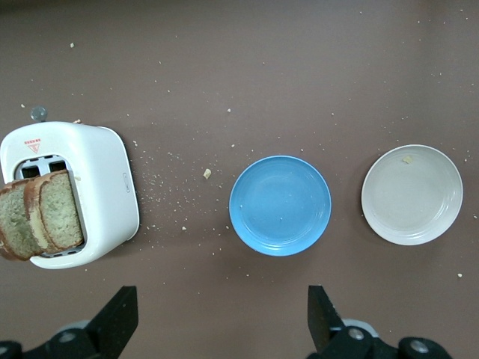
**Question:** Dragging the slice at (50, 209) to the left in the image: toward the centre or away from the centre?
**Answer:** away from the centre

**Question:** Seen from the camera, to align the gripper with the white toaster at (39, 149), should I move the gripper left or right?
**Answer:** left

**Question:** Would a rule saying the gripper must be to the left of the white toaster at (39, 149), in the camera's view, be satisfied?
**Answer:** no

